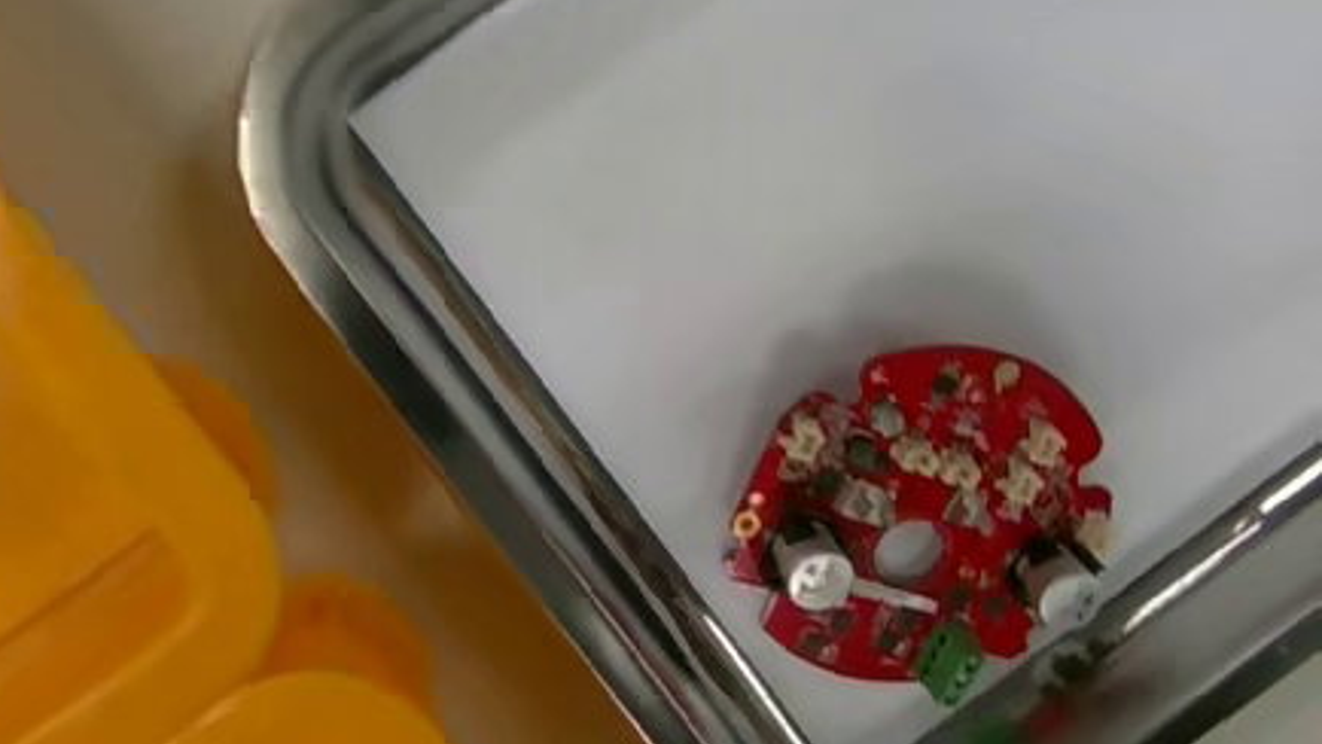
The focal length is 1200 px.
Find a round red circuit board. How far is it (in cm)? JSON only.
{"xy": [994, 458], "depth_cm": 28.2}
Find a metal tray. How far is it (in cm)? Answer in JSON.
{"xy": [1229, 608], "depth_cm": 29.7}
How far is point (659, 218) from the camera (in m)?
0.270
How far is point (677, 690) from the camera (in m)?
0.277
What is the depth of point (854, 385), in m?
0.286
